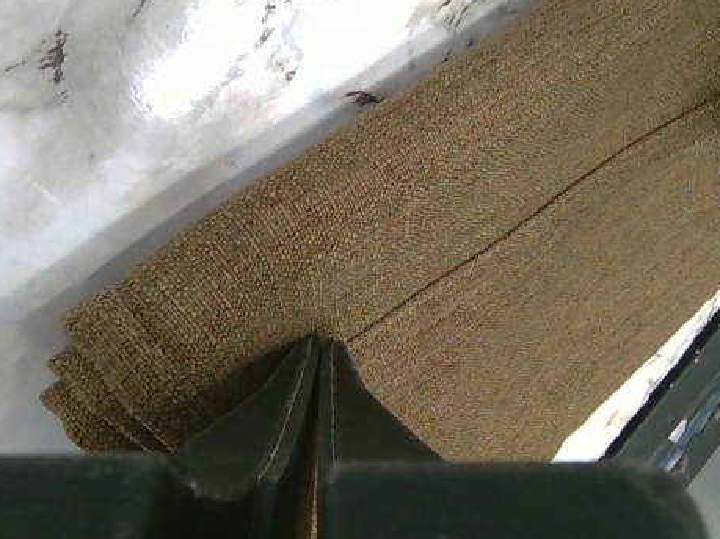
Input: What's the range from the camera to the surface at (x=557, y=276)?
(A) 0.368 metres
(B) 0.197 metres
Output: (B) 0.197 metres
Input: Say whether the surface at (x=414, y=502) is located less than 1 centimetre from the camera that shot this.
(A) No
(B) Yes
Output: (A) No
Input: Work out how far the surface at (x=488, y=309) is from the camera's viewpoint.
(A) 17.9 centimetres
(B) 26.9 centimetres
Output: (A) 17.9 centimetres
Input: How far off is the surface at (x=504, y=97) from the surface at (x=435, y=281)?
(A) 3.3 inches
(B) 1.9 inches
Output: (B) 1.9 inches
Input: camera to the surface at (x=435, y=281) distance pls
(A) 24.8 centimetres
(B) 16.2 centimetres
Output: (B) 16.2 centimetres
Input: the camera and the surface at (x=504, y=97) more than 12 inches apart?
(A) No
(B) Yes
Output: (A) No
